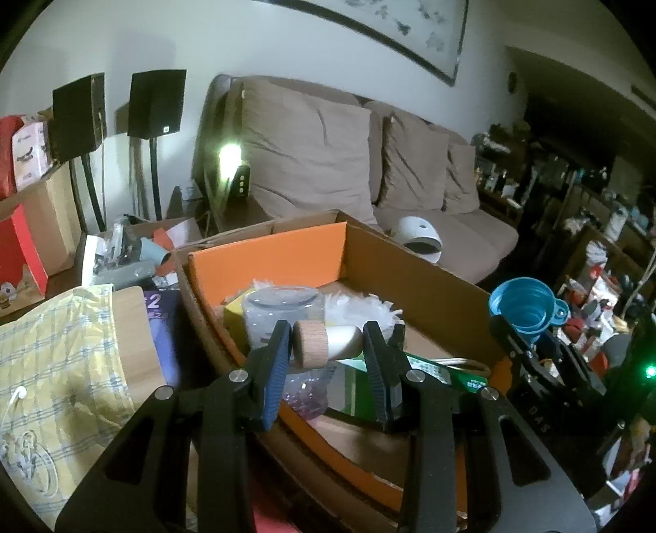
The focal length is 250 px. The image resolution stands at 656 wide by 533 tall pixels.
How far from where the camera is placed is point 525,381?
0.341 ft

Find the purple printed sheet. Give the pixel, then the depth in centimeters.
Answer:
(162, 311), 24.6 centimeters

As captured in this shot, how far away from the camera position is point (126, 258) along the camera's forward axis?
1.487ft

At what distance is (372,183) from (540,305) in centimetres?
101.3

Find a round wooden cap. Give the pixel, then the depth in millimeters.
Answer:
(324, 342), 106 millimeters

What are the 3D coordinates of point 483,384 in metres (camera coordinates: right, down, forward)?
(0.136, 0.104, 0.170)

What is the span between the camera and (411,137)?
107.6 cm

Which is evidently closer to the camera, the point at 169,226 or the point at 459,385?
the point at 459,385

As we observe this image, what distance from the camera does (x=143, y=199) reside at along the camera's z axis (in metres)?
0.802

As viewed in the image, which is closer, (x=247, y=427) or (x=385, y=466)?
(x=247, y=427)

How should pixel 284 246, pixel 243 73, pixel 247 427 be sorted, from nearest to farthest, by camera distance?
pixel 247 427
pixel 284 246
pixel 243 73

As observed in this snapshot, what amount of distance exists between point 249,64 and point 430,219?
1.088 m

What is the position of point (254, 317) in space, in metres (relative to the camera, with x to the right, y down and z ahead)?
(-0.037, 0.028, 0.126)

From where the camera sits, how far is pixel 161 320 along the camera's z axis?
23.5 centimetres

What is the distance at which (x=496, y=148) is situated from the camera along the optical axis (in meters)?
1.920

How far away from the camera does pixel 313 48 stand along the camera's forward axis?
82.2 centimetres

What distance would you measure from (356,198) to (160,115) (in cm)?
75.0

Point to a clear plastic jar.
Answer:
(283, 311)

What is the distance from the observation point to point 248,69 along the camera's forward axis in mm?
750

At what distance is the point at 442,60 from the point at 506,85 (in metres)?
1.577
